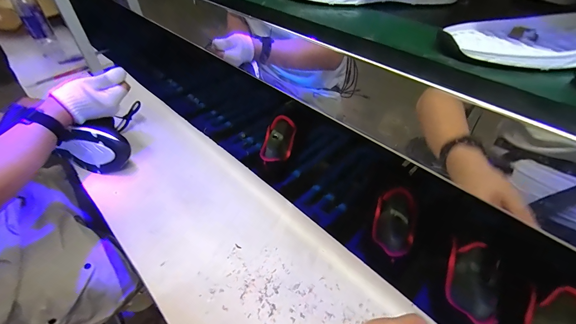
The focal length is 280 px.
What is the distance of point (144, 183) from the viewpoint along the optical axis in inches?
22.10

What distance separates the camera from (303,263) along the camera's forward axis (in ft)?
1.49

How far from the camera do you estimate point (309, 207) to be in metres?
0.60

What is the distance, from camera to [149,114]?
73.6 cm

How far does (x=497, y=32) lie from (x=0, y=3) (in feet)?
5.78

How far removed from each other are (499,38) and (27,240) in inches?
35.22

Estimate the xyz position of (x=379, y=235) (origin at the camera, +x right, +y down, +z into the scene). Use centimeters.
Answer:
(15.6, 12.6, 48.5)

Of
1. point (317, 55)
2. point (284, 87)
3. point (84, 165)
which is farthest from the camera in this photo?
point (284, 87)

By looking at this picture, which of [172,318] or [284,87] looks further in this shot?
[284,87]

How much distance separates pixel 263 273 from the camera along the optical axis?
1.455 ft

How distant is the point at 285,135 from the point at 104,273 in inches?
19.62

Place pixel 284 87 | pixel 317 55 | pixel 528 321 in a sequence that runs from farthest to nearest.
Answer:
1. pixel 284 87
2. pixel 317 55
3. pixel 528 321

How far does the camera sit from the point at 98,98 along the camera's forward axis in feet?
1.78

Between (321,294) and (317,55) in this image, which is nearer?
(321,294)

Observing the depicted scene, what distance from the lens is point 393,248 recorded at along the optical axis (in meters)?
0.46

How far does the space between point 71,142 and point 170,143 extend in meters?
0.20

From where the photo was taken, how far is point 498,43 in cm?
31.6

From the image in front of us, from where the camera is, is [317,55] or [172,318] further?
[317,55]

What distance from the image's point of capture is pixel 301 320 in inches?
15.56

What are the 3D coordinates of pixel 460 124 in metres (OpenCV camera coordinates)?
(0.320, -0.068, 0.524)

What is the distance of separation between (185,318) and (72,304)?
1.262 ft

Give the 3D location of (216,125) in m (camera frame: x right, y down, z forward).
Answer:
(-0.215, -0.110, 0.852)

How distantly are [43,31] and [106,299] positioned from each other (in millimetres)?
1071
